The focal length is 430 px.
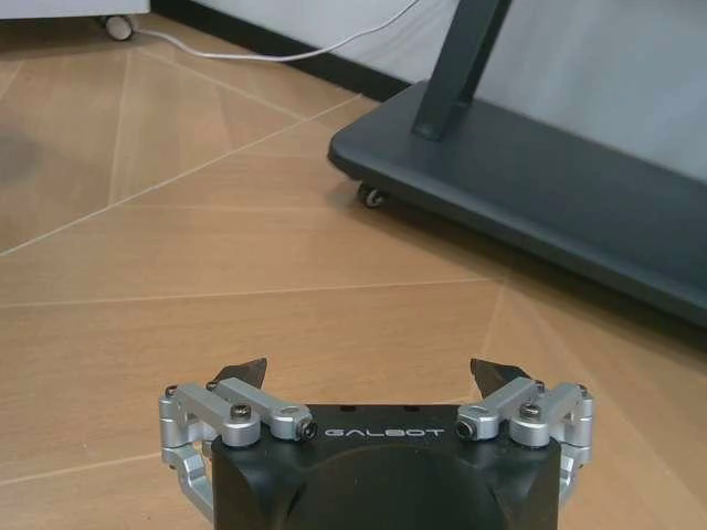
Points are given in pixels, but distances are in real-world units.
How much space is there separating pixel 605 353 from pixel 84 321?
491mm

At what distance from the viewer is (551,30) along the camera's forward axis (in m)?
0.730

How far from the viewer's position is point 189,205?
1.576 feet

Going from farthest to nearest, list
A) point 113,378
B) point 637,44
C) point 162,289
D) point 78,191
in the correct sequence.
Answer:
point 637,44
point 78,191
point 162,289
point 113,378

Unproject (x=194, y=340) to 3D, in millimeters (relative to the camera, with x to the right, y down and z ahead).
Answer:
(-122, 56, 345)

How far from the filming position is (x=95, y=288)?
36.0 cm

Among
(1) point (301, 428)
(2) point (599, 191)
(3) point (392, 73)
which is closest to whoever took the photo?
(1) point (301, 428)

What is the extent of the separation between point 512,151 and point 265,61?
0.613 metres

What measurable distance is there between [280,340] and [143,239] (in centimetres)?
17.8

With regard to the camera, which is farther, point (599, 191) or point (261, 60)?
point (261, 60)

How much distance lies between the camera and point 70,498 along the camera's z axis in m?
0.242

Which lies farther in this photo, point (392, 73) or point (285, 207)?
point (392, 73)

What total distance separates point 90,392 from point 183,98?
558 millimetres

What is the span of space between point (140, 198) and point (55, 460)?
0.293m

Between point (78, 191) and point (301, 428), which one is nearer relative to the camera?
point (301, 428)

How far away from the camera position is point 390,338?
15.64 inches

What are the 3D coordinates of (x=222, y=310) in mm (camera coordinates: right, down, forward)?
(-109, 35, 375)

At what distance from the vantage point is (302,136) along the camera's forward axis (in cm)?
70.0

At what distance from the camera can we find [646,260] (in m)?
0.451

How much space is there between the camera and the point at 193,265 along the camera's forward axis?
410 mm

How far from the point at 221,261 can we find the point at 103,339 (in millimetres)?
131

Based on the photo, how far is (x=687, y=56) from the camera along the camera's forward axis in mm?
675

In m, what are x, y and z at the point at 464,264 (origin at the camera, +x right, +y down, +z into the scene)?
(0.140, -0.007, 0.521)
